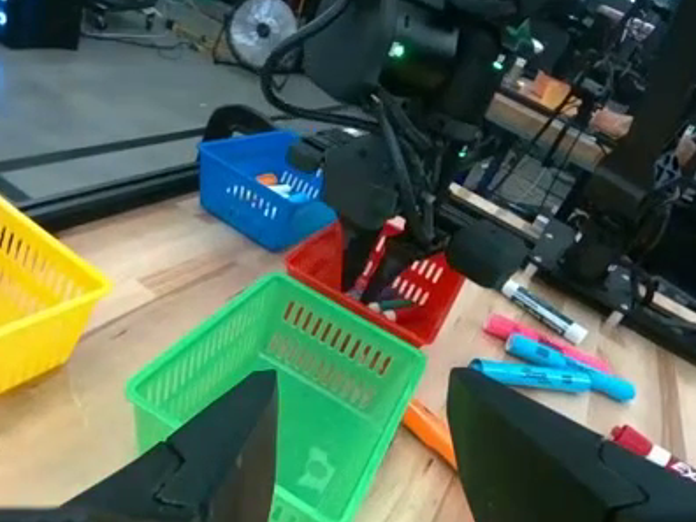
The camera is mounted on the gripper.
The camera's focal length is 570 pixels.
With respect to the fingers, the blue marker seen at x=536, y=354 is located on the right.
The lateral offset of the blue basket seen at x=275, y=220 from the gripper fingertips is 4.7 cm to the left.
Ignoring sideways offset, the blue marker seen at x=536, y=354 is ahead of the fingertips along the tool axis by 35.4 cm.
The gripper's remaining advance to be level with the blue basket seen at x=275, y=220 is 38.0 cm.
